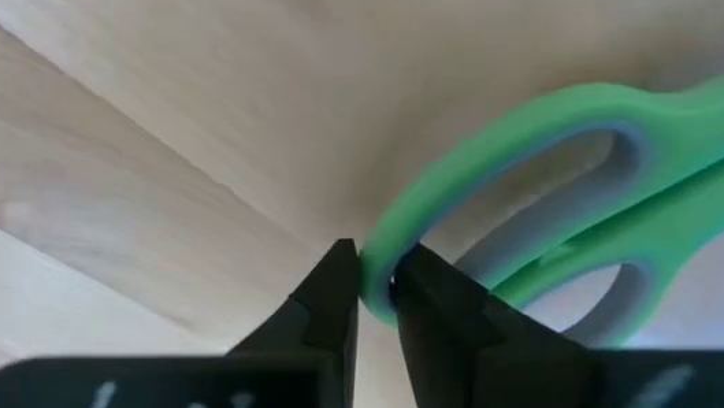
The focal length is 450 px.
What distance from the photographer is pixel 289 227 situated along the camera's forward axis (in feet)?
0.374

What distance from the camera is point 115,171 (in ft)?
0.328

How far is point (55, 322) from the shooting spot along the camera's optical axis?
0.125 meters

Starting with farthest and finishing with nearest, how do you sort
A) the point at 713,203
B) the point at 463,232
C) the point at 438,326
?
1. the point at 463,232
2. the point at 713,203
3. the point at 438,326

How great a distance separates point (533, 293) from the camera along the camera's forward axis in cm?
10.3

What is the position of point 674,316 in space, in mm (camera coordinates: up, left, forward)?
(-36, -99, 149)

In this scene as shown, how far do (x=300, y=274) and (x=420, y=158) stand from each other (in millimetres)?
47

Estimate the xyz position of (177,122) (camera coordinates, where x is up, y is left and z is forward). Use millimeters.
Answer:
(18, 41, 95)

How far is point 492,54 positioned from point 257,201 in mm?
63

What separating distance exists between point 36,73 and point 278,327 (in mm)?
73

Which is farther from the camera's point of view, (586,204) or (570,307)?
(570,307)

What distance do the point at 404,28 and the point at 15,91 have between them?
82 millimetres

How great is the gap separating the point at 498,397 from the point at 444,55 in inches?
2.61

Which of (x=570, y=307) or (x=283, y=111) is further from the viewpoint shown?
(x=570, y=307)

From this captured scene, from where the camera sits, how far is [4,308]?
0.392 ft

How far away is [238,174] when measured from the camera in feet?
0.341

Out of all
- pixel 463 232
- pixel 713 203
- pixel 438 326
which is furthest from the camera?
pixel 463 232

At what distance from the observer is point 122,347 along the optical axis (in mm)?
133

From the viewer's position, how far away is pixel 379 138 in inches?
4.04

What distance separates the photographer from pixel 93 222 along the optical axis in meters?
0.107

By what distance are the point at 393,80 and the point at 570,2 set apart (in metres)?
0.038

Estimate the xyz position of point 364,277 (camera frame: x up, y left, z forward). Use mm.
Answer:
(-16, 0, 97)

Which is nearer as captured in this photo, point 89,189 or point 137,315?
point 89,189
